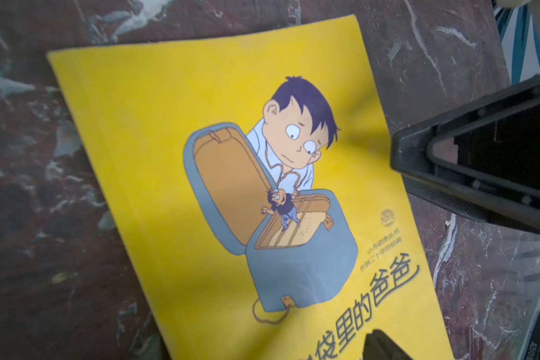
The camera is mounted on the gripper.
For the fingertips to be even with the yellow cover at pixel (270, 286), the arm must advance 0.025 m.
